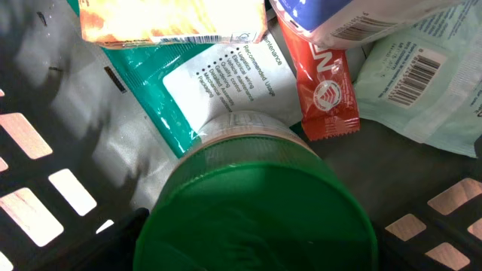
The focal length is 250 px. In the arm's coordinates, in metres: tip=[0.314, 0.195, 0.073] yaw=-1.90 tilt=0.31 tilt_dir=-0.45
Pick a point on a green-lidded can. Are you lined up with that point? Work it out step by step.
Green-lidded can: at (257, 211)
Going straight down, the gripper lands at: (240, 221)
Gap right in the picture ≈ 0.003 m
Gap up in the picture ≈ 0.018 m
Picture right, in the arm's axes = (cos(yaw), sin(yaw)) = (cos(-1.90), sin(-1.90)) = (-0.323, -0.946)
Picture up, in the arm's axes = (-sin(yaw), cos(yaw)) = (0.946, -0.323)
Move = gap right × picture right + gap up × picture up = 0.003 × (-0.323, -0.946) + 0.018 × (0.946, -0.323) = (0.016, -0.009) m
Target = tip + move = (0.314, 0.195) + (0.016, -0.009) = (0.330, 0.186) m
Distance to move = √(0.016² + (-0.009)²) = 0.018 m
Lined up (within 0.02 m)? 0.018 < 0.02, so yes
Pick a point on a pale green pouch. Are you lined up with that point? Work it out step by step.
Pale green pouch: at (419, 83)
Going straight down, the gripper lands at: (240, 221)
Gap right in the picture ≈ 0.090 m
Gap up in the picture ≈ 0.056 m
Picture right, in the arm's axes = (cos(yaw), sin(yaw)) = (cos(-1.90), sin(-1.90)) = (-0.323, -0.946)
Picture up, in the arm's axes = (-sin(yaw), cos(yaw)) = (0.946, -0.323)
Move = gap right × picture right + gap up × picture up = 0.090 × (-0.323, -0.946) + 0.056 × (0.946, -0.323) = (0.024, -0.103) m
Target = tip + move = (0.314, 0.195) + (0.024, -0.103) = (0.338, 0.092) m
Distance to move = √(0.024² + (-0.103)²) = 0.106 m
Lined up (within 0.02 m)? 0.106 ≥ 0.02, so no
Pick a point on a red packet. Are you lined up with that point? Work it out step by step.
Red packet: at (324, 81)
Going straight down, the gripper lands at: (240, 221)
Gap right in the picture ≈ 0.041 m
Gap up in the picture ≈ 0.056 m
Picture right, in the arm's axes = (cos(yaw), sin(yaw)) = (cos(-1.90), sin(-1.90)) = (-0.323, -0.946)
Picture up, in the arm's axes = (-sin(yaw), cos(yaw)) = (0.946, -0.323)
Move = gap right × picture right + gap up × picture up = 0.041 × (-0.323, -0.946) + 0.056 × (0.946, -0.323) = (0.040, -0.057) m
Target = tip + move = (0.314, 0.195) + (0.040, -0.057) = (0.354, 0.138) m
Distance to move = √(0.040² + (-0.057)²) = 0.070 m
Lined up (within 0.02 m)? 0.070 ≥ 0.02, so no
